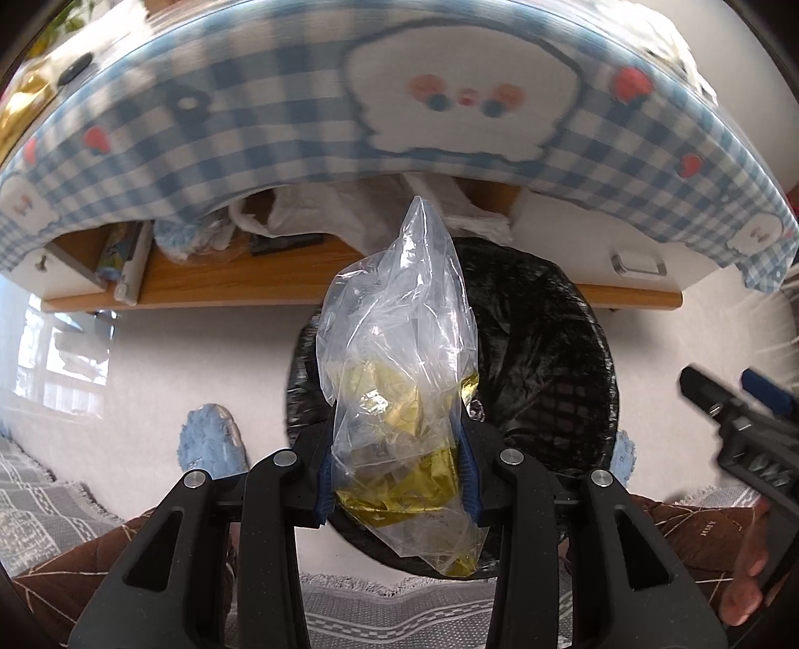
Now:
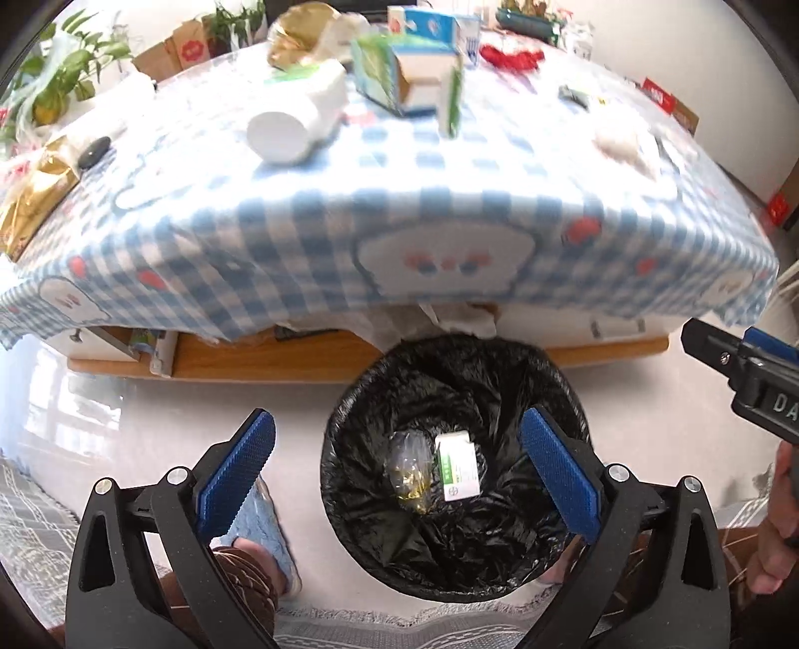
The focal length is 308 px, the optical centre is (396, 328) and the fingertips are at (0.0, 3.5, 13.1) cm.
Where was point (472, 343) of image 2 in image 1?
[481, 249]
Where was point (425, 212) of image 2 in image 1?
[439, 9]
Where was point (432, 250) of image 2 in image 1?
[446, 75]
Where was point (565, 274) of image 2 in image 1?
[607, 145]
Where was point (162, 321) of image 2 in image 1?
[107, 203]
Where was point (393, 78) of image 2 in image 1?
out of view
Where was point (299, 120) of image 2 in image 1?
out of view
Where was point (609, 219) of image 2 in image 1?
[659, 80]
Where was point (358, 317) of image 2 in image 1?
[345, 217]
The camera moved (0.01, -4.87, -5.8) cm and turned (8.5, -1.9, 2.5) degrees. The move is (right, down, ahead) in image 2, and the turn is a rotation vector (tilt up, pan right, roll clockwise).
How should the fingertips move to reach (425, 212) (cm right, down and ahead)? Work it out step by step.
In image 1: (439, 9)
Lens distortion: too large to triangulate
Depth: about 13.8 cm
Right of the camera: about 1.3 cm
Down from the camera: about -5.4 cm
From the fingertips = (right, down, depth) - fingertips = (1.3, -5.4, 13.8) - (0.0, 3.5, 13.1) = (1.3, -8.9, 0.7) cm
Is that point where the fingertips would close? no
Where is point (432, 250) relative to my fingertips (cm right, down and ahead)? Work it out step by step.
In image 1: (446, 75)
Lens distortion: too large to triangulate
Depth: about 16.3 cm
Right of the camera = (x - centre x) * depth / focal length = (432 - 396) * 16.3 / 308 = 1.9 cm
Down from the camera = (y - centre y) * depth / focal length = (250 - 328) * 16.3 / 308 = -4.1 cm
From the fingertips = (right, down, depth) - fingertips = (1.9, -4.1, 16.3) - (0.0, 3.5, 13.1) = (1.9, -7.6, 3.2) cm
Is that point where the fingertips would close? no
